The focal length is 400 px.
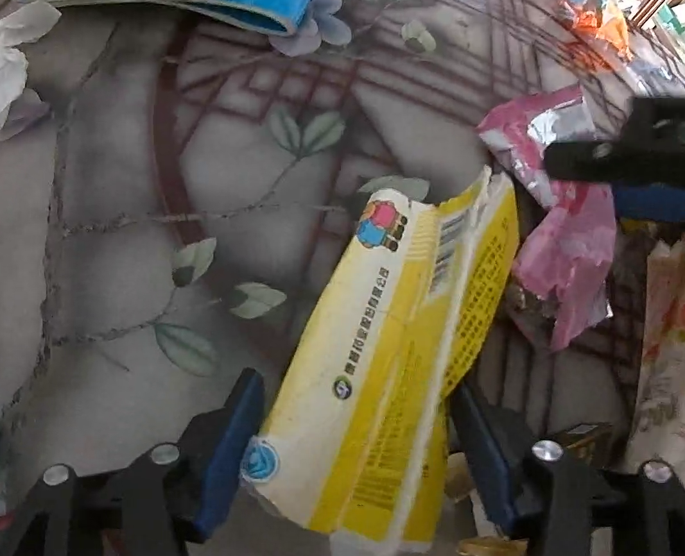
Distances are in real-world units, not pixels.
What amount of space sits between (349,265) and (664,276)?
207 millimetres

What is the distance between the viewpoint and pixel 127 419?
0.117 m

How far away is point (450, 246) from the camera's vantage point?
0.115m

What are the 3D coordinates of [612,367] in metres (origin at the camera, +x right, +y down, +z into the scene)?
(0.143, 0.048, 0.171)

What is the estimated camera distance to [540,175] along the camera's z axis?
0.183 meters

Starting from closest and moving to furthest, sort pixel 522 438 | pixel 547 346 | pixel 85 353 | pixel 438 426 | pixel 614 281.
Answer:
pixel 522 438, pixel 438 426, pixel 85 353, pixel 547 346, pixel 614 281

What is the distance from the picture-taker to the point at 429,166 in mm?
183

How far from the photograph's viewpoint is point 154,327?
0.130m

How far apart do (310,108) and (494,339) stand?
13.7 cm

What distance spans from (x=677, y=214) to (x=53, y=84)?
0.329 m

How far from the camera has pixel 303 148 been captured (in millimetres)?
170

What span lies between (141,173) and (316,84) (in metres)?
0.097

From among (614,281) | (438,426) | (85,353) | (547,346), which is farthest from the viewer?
(614,281)

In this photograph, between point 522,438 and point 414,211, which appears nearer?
point 522,438

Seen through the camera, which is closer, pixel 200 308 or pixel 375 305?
pixel 375 305

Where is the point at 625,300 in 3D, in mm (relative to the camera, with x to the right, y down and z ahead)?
(166, 14, 189)

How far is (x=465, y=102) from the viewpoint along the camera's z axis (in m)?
0.207

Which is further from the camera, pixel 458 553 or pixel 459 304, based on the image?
pixel 458 553

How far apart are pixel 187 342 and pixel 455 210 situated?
10.2 centimetres

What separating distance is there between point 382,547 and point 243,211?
0.128 m

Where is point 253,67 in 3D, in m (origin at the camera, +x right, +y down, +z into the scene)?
(-0.047, -0.109, 0.181)

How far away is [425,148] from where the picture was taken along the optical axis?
186 mm

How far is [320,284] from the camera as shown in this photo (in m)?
0.150
